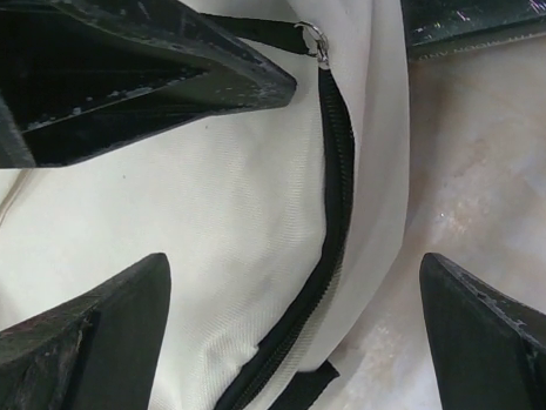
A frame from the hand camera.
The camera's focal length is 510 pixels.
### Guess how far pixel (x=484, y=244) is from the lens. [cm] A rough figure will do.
The camera is 20 cm from pixel (x=484, y=244).

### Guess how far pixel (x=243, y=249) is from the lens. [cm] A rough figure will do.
The camera is 19 cm from pixel (x=243, y=249).

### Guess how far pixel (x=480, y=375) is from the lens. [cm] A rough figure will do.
The camera is 10 cm from pixel (x=480, y=375).

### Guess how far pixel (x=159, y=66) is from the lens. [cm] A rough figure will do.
The camera is 13 cm from pixel (x=159, y=66).

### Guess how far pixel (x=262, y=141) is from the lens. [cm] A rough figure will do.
The camera is 19 cm from pixel (x=262, y=141).

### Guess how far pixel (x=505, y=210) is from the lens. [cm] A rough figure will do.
The camera is 20 cm from pixel (x=505, y=210).

